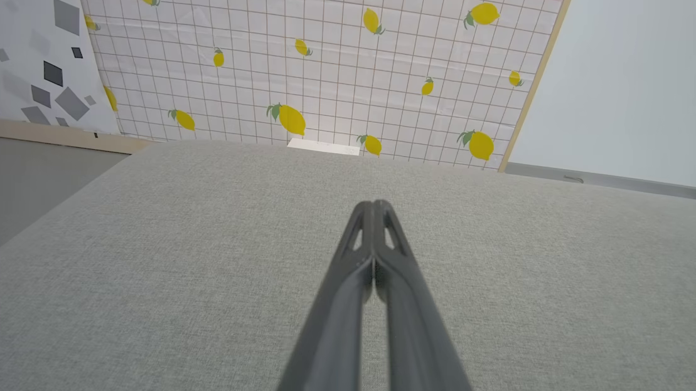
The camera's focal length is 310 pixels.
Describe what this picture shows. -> A closed grey two-fingered gripper points across an empty grey surface toward upright panels, one of them printed with lemons on a grid.
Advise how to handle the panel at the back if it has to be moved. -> Hold it by its edges.
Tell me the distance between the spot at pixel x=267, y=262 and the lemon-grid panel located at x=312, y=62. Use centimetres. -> 71.2
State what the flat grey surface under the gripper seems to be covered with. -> It seems to be covered with a woven, fabric-like material.
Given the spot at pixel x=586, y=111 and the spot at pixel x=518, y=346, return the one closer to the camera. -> spot at pixel x=518, y=346
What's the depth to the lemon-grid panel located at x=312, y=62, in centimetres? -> 83.4
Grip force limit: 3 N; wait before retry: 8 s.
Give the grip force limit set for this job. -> 3 N
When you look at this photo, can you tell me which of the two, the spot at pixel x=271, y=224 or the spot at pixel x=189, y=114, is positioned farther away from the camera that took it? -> spot at pixel x=189, y=114
